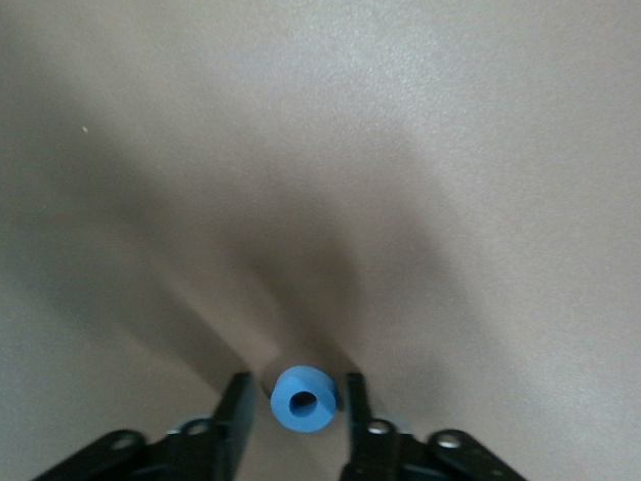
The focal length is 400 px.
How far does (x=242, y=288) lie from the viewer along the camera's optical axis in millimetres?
147

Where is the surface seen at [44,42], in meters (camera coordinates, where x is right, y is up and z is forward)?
(-0.091, 0.065, 0.130)

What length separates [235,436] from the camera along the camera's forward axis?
0.132 m

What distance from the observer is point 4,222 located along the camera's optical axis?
0.146 meters

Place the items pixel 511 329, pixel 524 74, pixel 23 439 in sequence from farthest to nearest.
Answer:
1. pixel 23 439
2. pixel 511 329
3. pixel 524 74

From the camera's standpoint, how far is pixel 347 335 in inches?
5.89

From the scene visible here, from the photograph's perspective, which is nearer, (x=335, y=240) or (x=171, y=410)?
(x=335, y=240)

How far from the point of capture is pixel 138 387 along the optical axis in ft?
0.524

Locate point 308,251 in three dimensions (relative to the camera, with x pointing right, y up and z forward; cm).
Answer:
(-0.4, -0.4, 14.3)

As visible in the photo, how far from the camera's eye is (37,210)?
0.144 m

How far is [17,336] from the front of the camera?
15.7 centimetres

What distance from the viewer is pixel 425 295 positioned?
145 mm

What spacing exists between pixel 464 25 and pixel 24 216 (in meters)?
0.166

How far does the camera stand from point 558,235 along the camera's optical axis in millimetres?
137

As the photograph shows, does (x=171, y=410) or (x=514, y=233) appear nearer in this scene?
(x=514, y=233)

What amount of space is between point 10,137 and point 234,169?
0.079 m

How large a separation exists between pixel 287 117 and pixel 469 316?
0.315 ft

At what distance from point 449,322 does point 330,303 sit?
4.5 centimetres

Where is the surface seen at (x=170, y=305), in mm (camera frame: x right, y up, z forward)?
(-57, -25, 150)

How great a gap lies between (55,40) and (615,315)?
0.708 feet

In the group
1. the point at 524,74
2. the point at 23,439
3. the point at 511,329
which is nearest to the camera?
the point at 524,74

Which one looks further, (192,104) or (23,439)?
(23,439)

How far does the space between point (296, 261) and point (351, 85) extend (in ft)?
0.204
